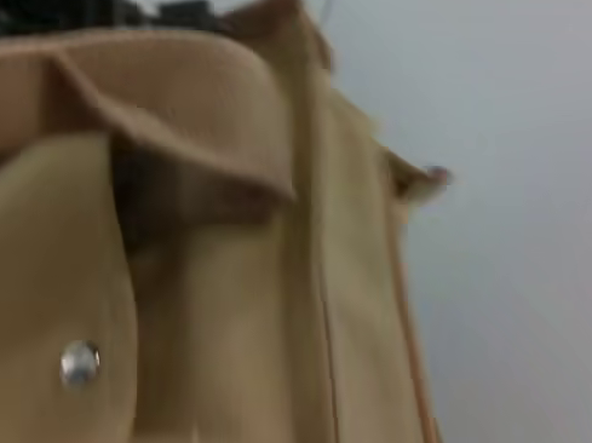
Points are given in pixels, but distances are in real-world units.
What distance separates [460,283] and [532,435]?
0.390 ft

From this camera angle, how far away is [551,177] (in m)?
0.558

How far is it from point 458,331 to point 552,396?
0.262 feet

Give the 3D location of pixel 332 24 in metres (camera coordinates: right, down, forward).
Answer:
(0.034, -0.187, 0.693)

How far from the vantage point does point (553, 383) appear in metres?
0.522

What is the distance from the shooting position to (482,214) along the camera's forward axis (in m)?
0.575

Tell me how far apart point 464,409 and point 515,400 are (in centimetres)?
3.8

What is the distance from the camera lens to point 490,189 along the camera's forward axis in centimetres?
57.7

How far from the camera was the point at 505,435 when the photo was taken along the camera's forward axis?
20.82 inches

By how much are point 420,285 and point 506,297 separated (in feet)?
0.221

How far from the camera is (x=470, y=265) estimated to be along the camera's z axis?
57.0 centimetres

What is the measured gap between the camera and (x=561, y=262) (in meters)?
0.540

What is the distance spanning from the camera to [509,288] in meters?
0.552

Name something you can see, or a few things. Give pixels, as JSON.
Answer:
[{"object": "bag", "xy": [231, 314]}]

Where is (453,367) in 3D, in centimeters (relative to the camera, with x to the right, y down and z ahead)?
(11.9, 11.0, 55.6)

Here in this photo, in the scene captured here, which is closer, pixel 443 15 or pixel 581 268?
pixel 581 268
